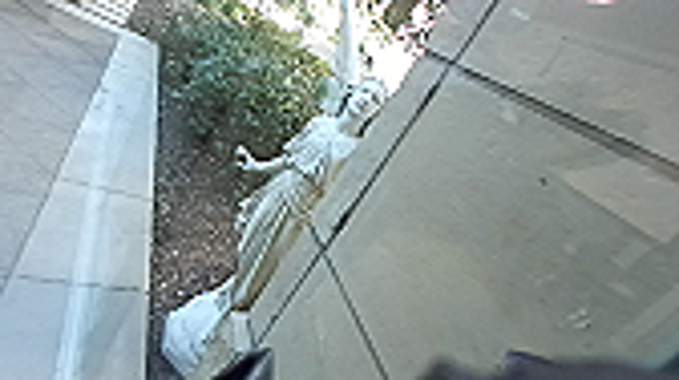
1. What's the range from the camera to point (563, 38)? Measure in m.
0.417 metres.
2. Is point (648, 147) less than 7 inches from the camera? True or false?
False.
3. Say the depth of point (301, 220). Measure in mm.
1086 millimetres.
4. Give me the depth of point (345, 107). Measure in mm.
1064 millimetres.
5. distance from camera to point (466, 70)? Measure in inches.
20.2 inches.
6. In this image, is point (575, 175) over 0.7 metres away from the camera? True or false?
False.
